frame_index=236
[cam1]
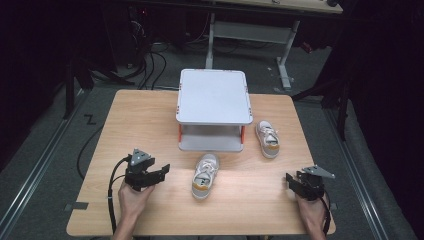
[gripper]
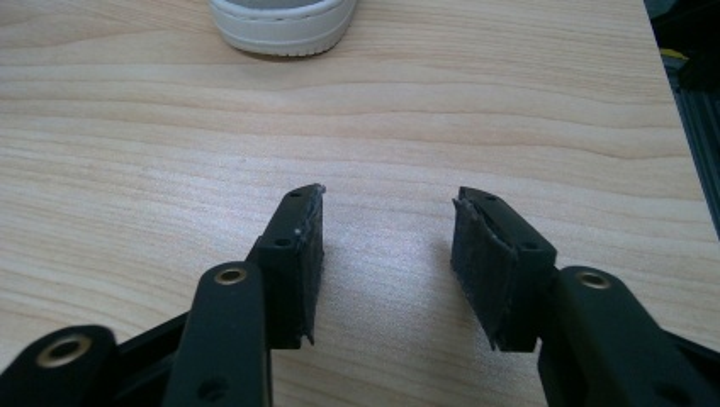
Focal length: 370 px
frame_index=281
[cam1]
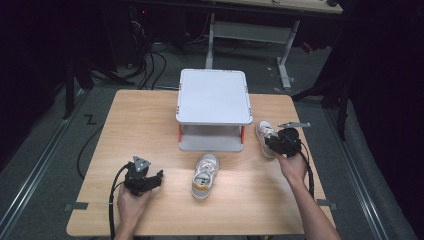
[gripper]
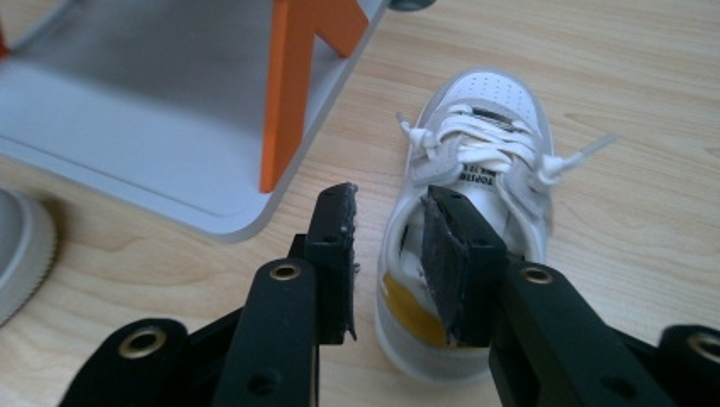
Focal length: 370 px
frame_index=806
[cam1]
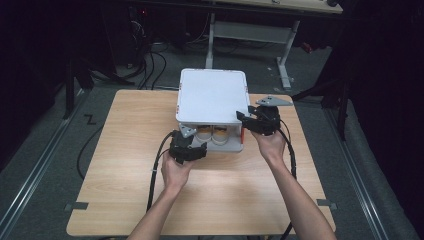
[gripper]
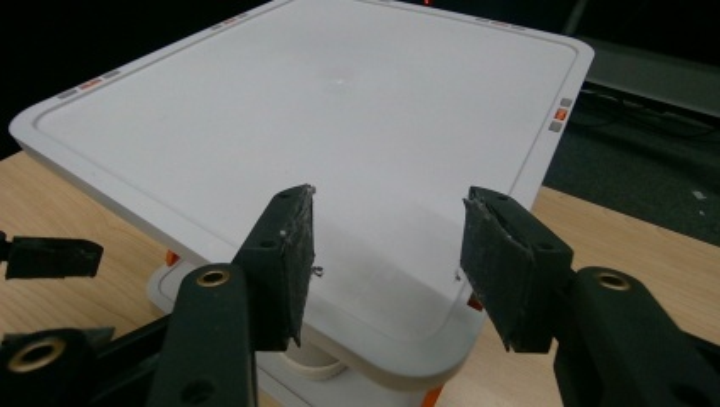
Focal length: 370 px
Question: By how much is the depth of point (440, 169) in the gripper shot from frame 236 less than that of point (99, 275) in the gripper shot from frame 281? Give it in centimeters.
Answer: 6.5 cm.

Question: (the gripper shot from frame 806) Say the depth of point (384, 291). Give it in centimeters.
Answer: Roughly 12.2 cm.

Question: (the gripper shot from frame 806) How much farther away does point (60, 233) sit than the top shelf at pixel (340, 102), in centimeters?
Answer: Roughly 14.9 cm.

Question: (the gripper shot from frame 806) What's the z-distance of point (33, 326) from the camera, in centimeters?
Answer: Roughly 28.9 cm.

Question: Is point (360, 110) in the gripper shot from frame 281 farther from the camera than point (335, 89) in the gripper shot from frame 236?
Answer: Yes.

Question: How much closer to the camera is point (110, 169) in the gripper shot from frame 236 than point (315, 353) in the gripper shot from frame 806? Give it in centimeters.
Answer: 11.5 cm.

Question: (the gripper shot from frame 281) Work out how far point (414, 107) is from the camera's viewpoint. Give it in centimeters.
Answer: Roughly 23.2 cm.

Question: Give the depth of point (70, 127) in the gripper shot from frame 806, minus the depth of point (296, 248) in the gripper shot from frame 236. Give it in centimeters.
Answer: 12.0 cm.

